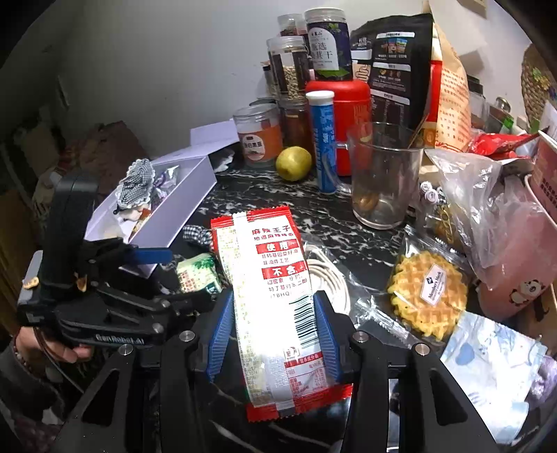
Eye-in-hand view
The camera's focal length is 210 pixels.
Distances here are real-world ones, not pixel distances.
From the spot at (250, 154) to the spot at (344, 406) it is 397 mm.
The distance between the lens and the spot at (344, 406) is 123 mm.
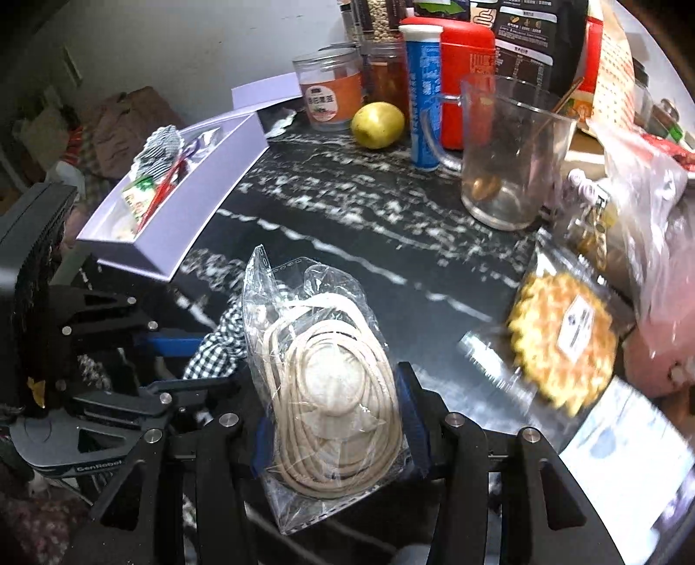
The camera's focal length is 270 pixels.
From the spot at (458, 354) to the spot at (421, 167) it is 183 mm.
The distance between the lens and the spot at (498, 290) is 161 mm.
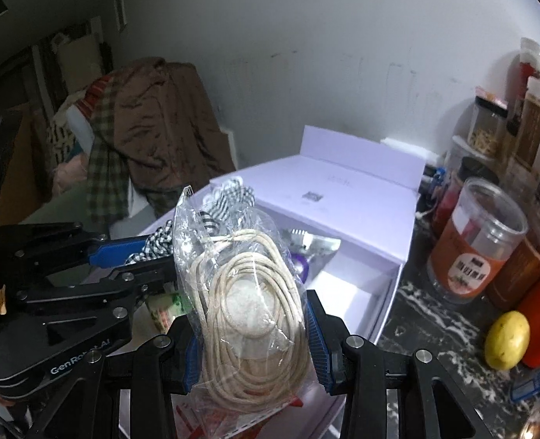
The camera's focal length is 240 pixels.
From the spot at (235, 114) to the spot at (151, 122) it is 274 mm.
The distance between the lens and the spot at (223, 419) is 86 mm.
